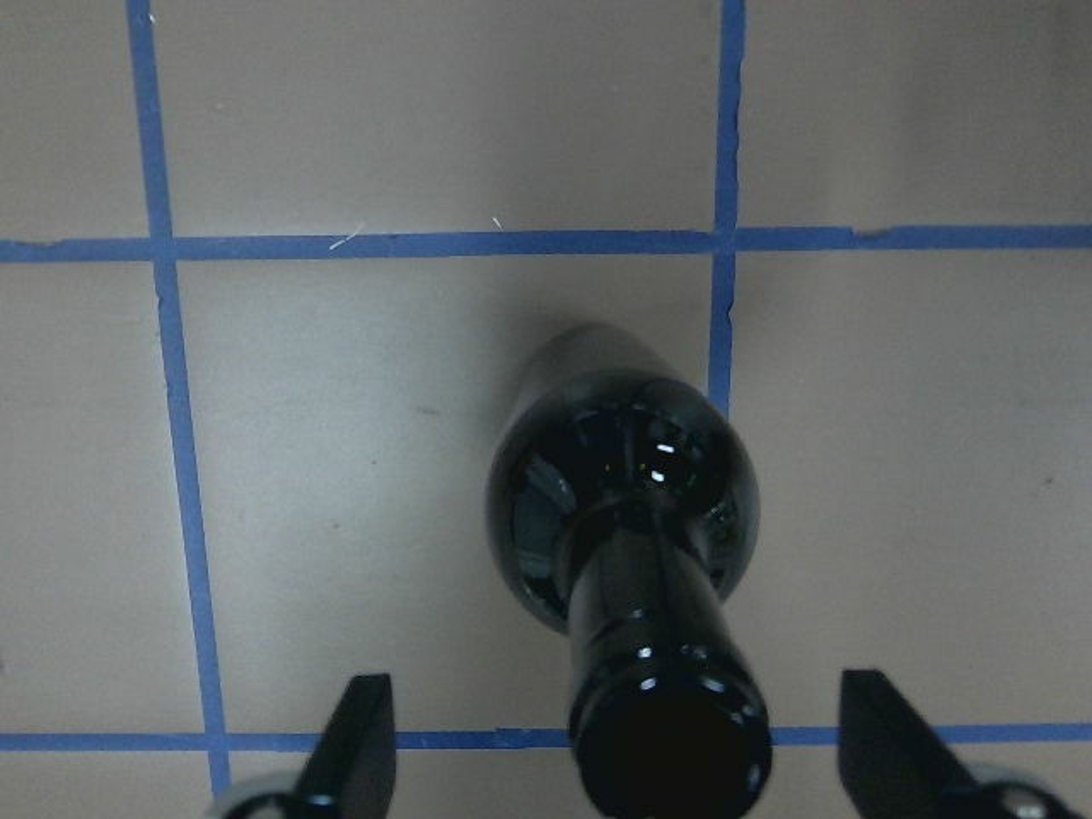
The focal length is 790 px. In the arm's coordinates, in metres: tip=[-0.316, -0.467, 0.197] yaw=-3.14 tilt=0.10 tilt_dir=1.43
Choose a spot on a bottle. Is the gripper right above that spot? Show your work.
Bottle: at (623, 493)
Going straight down, the gripper lands at: (584, 448)
Gap right in the picture ≈ 0.004 m
Gap up in the picture ≈ 0.034 m, ignoring height (the point only appears below the landing spot because of the viewpoint)
Picture right, in the arm's axes = (cos(yaw), sin(yaw)) = (cos(-3.14), sin(-3.14)) = (-1.000, -0.002)
Picture up, in the arm's axes = (-sin(yaw), cos(yaw)) = (0.002, -1.000)
Move = gap right × picture right + gap up × picture up = 0.004 × (-1.000, -0.002) + 0.034 × (0.002, -1.000) = (-0.004, -0.034) m
Target = tip + move = (-0.316, -0.467) + (-0.004, -0.034) = (-0.320, -0.501) m
Distance to move = √((-0.004)² + (-0.034)²) = 0.034 m
Lined up (within 0.02 m)? 0.034 ≥ 0.02, so no
